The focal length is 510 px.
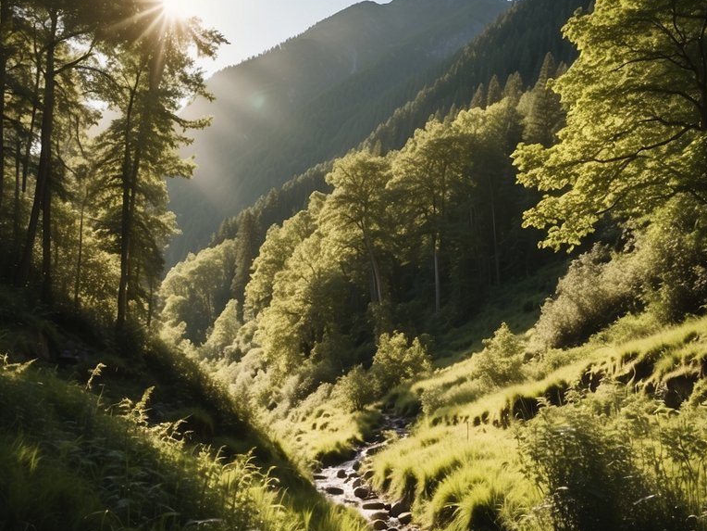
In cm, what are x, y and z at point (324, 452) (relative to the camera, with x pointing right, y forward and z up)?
(-97, 1678, -606)

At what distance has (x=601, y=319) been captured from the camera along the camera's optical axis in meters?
18.1

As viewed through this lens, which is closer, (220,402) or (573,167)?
(573,167)

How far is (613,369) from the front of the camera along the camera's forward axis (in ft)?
37.3

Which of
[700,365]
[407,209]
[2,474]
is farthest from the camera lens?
[407,209]

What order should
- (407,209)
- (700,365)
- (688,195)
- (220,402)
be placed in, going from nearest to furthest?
(700,365) → (688,195) → (220,402) → (407,209)

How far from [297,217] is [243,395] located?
44670 mm

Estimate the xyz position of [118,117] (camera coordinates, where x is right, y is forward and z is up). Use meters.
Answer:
(-9.28, 19.53, 5.88)

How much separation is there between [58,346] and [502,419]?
38.8ft

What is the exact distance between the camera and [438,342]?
117 feet

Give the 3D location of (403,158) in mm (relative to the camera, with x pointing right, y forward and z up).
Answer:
(4401, 44325, 9442)

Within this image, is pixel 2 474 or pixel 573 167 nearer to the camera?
pixel 2 474

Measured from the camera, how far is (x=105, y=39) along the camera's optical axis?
50.8 feet

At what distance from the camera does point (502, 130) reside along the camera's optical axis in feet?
166

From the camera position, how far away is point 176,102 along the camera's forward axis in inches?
684

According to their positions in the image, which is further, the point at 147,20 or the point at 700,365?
the point at 147,20

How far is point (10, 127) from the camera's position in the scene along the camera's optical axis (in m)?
16.6

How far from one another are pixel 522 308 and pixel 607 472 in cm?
2867

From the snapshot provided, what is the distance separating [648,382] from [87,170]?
19568 millimetres

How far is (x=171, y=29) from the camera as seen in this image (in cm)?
1656

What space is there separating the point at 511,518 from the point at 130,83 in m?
18.3

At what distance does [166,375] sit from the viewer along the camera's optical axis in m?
15.9

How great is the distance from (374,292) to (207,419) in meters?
30.1
